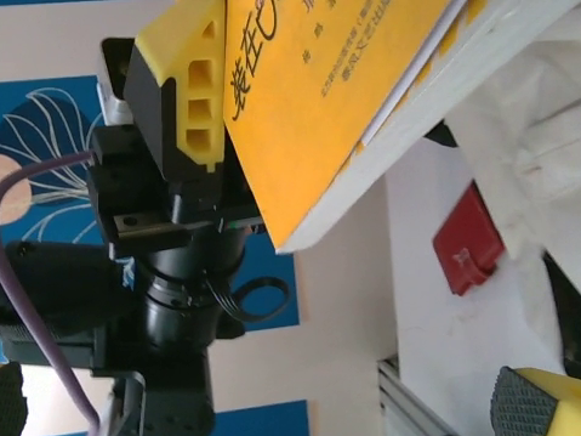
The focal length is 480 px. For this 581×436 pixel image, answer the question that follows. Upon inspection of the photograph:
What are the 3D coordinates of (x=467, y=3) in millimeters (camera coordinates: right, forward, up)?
(31, 86, 38)

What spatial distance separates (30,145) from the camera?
660 mm

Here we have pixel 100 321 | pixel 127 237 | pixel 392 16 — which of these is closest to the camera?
pixel 392 16

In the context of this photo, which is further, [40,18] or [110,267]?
[40,18]

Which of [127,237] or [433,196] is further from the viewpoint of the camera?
[433,196]

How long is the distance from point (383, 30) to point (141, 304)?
20.4 cm

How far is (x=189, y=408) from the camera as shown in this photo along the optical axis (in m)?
0.275

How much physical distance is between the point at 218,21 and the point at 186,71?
0.020 meters

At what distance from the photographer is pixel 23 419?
9.2 cm

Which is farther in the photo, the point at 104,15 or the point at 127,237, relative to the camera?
the point at 104,15

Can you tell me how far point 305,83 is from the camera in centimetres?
12.7

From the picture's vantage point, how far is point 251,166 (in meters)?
0.161

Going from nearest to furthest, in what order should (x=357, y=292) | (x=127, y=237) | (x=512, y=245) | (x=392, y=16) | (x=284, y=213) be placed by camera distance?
(x=392, y=16) → (x=284, y=213) → (x=127, y=237) → (x=512, y=245) → (x=357, y=292)

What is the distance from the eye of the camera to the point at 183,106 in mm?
168

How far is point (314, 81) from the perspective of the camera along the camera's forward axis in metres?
0.123

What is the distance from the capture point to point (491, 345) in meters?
0.480

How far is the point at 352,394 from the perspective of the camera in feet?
2.606

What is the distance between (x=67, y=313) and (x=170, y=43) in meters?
0.153

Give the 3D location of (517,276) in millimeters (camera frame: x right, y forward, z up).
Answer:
(193, 421, -50)

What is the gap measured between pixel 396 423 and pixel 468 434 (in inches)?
8.72

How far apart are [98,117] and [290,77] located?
625 mm

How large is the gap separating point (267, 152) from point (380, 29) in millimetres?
59

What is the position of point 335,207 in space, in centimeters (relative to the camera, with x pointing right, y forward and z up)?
(1.3, 13.7, 0.3)
